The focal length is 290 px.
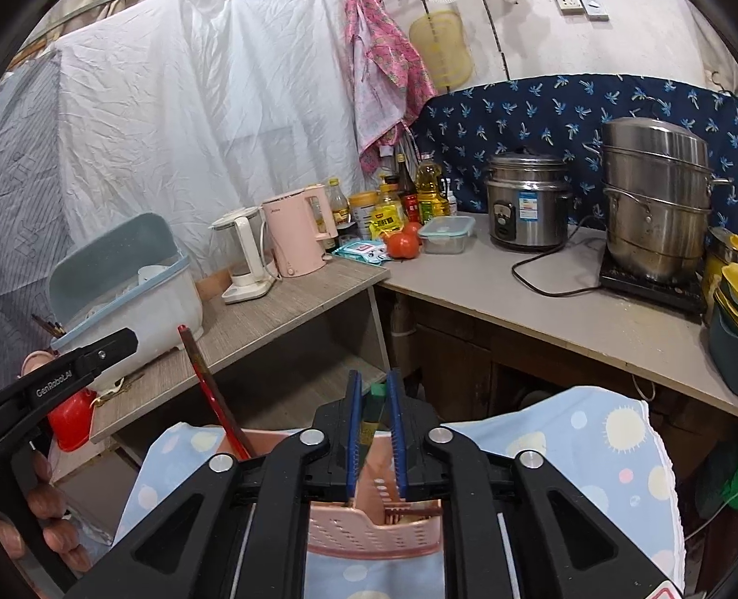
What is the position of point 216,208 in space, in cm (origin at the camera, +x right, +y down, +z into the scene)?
(-45.3, -27.2, 76.4)

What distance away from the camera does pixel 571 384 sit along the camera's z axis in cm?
50.6

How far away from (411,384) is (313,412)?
42.9 cm

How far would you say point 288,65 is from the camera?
76.7 centimetres

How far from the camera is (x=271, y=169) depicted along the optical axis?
0.866 m

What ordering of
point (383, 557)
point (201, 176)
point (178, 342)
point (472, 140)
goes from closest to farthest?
point (383, 557)
point (178, 342)
point (201, 176)
point (472, 140)

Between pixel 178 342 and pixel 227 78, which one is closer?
pixel 178 342

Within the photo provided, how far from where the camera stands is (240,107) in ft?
2.402

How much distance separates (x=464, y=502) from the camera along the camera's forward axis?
4.7 cm

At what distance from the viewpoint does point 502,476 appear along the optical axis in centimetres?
5.9

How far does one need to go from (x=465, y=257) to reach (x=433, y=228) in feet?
0.440

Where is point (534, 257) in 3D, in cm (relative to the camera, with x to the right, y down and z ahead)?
(43.6, -11.4, 68.7)

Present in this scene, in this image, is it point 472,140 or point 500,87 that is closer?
point 500,87

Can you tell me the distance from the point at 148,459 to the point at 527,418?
60.0 cm

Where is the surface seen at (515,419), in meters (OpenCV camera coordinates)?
(0.179, 0.145, 0.308)

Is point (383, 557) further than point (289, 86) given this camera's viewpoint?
No

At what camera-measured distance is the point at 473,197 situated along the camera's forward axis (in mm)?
1142

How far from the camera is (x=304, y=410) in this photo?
822 millimetres

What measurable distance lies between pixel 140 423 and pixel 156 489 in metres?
0.235

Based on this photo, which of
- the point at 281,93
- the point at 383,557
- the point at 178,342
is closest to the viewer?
the point at 383,557

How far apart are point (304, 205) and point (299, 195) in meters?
0.033

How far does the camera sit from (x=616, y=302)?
44.2cm

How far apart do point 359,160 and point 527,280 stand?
0.772m
